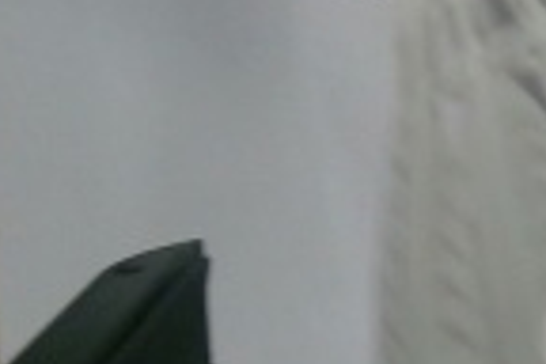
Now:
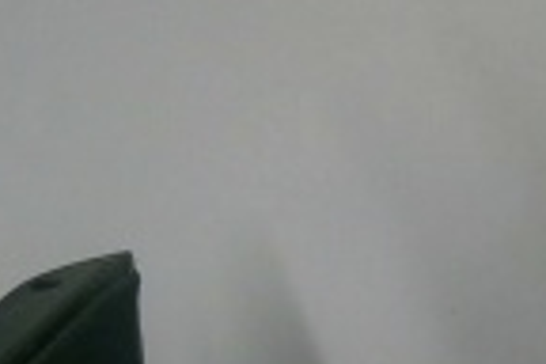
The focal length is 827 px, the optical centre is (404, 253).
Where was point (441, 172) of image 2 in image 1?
out of view
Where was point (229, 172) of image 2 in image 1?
out of view
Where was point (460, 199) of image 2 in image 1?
out of view
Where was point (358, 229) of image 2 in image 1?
out of view
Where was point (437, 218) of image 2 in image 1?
out of view
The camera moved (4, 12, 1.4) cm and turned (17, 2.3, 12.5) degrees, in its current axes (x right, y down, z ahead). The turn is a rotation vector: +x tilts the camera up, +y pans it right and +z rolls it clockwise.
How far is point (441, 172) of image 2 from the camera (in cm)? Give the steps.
Same point in image 1: out of view, so can't triangulate
Depth by eye ~ 15.1 cm
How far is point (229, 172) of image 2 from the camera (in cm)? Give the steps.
Same point in image 1: out of view, so can't triangulate
Depth by eye ~ 15.4 cm
